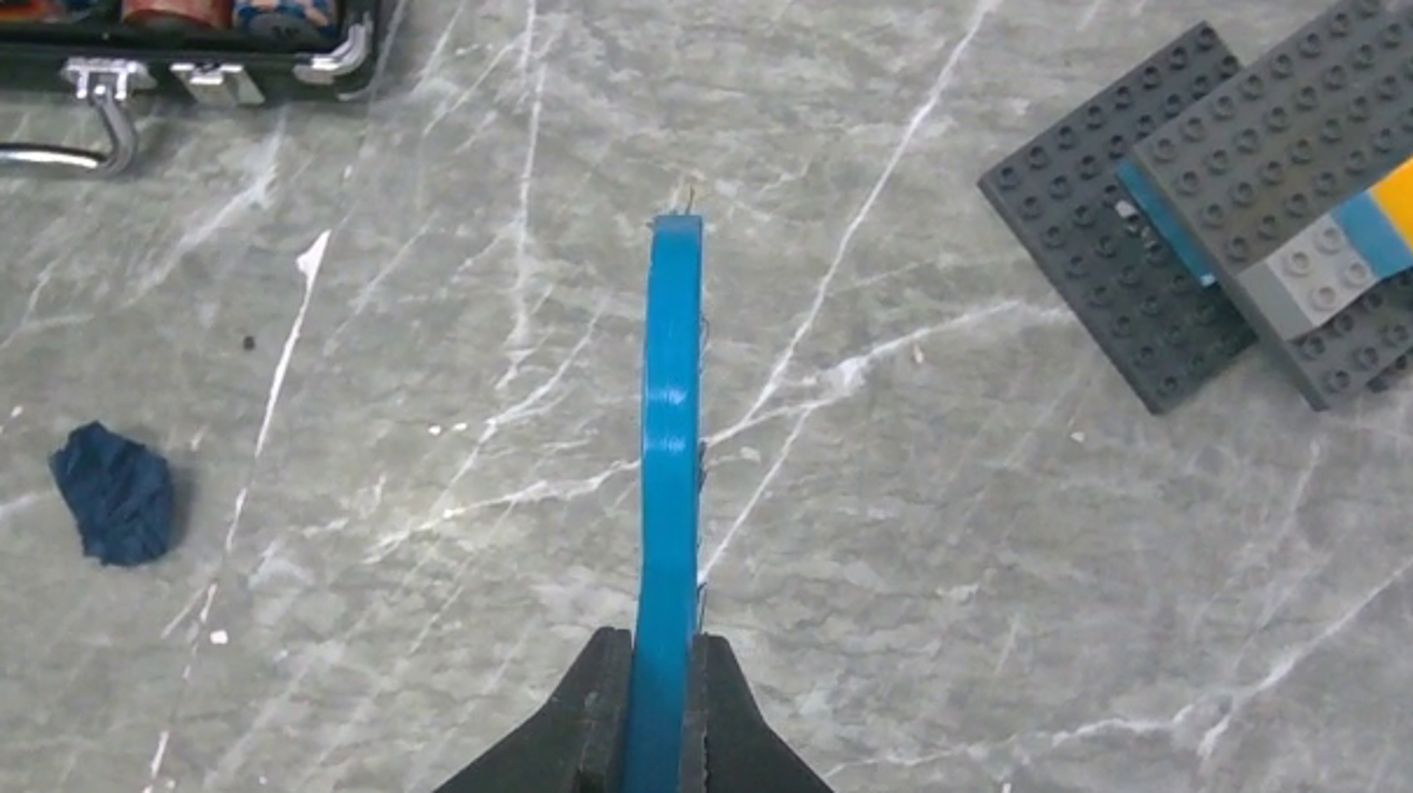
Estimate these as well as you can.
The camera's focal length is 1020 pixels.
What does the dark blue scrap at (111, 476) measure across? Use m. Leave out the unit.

0.043

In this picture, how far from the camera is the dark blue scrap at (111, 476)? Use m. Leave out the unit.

0.401

